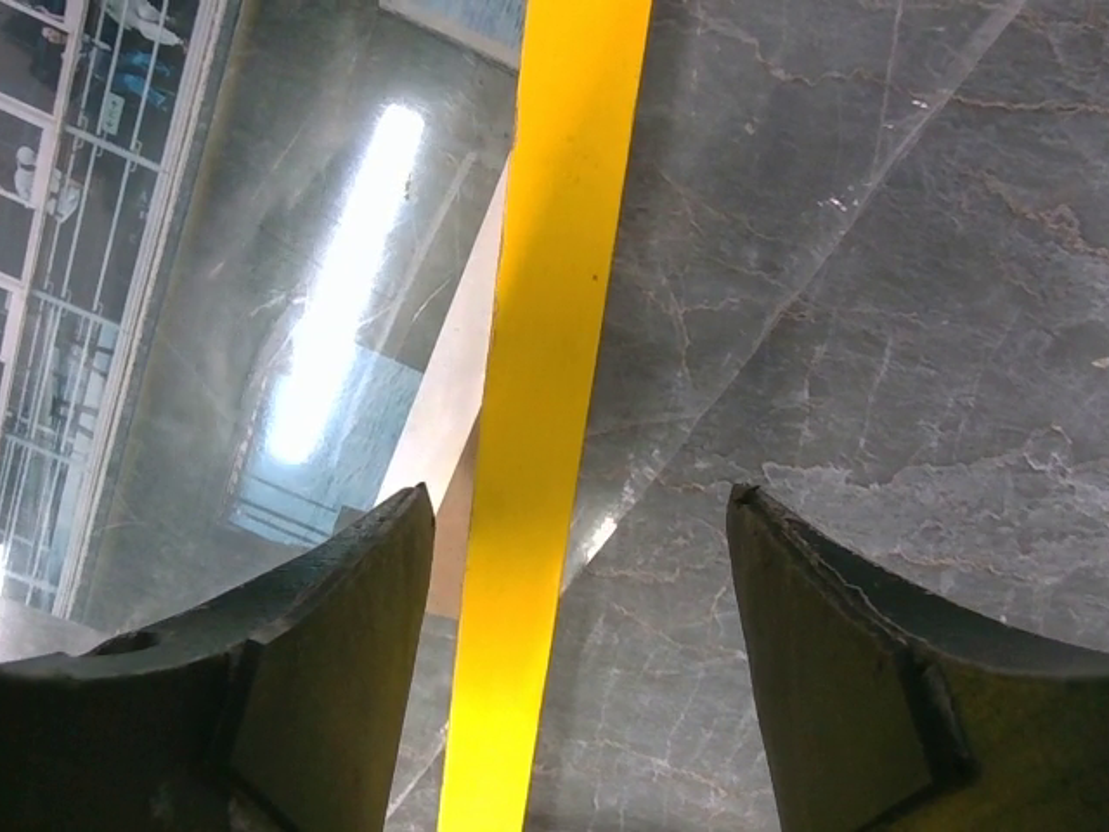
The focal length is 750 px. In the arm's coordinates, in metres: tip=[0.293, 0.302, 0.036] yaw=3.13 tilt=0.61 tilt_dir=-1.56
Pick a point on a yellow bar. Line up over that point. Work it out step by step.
Yellow bar: pixel (527, 434)
Where the gripper would land: (579, 496)
Offset right in the picture ≈ -0.010 m
Offset up in the picture ≈ 0.014 m
Picture right, in the arm's axes = (cos(yaw), sin(yaw)) = (cos(3.13), sin(3.13)) = (-1.000, 0.012)
Picture up, in the arm's axes = (-sin(yaw), cos(yaw)) = (-0.012, -1.000)
Move = offset right × picture right + offset up × picture up = -0.010 × (-1.000, 0.012) + 0.014 × (-0.012, -1.000) = (0.010, -0.014) m
Goal = tip + move = (0.293, 0.302) + (0.010, -0.014) = (0.303, 0.288) m
Length of the move = √(0.010² + (-0.014)²) = 0.017 m
Lined up to begin with (within 0.02 m)? 0.017 < 0.02, so yes
